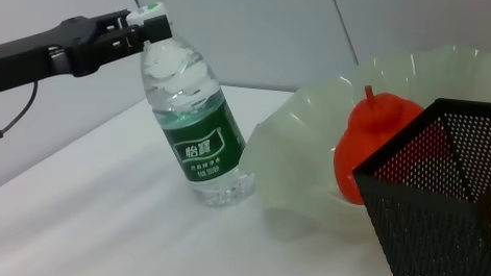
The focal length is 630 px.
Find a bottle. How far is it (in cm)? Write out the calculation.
Pixel: (183, 92)
Opposite edges: (158, 42), (237, 200)
Span in pixels = sqrt((237 - 158)^2 + (200 - 42)^2) = 177 px
True span: about 15.8 cm
Depth = focal length * true span / span in pixels = 630 * 15.8 / 177 = 56.2 cm
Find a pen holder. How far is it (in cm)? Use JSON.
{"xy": [477, 248], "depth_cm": 25.7}
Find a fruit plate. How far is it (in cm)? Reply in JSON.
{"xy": [292, 145], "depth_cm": 53.0}
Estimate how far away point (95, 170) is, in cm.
74.8
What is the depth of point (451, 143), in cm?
34.1
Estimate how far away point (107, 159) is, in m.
0.767
